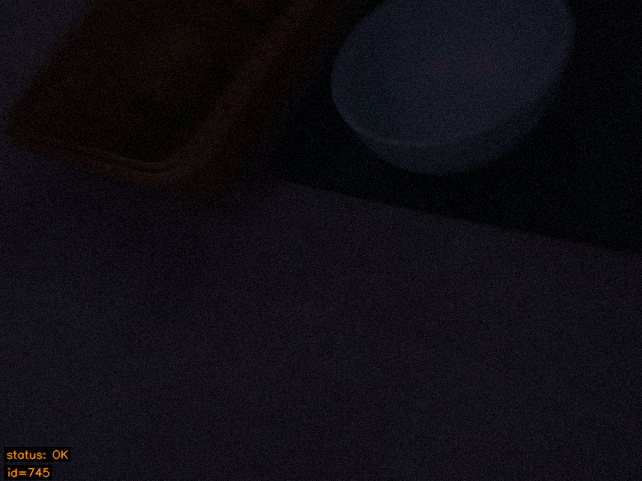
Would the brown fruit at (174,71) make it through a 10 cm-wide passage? yes
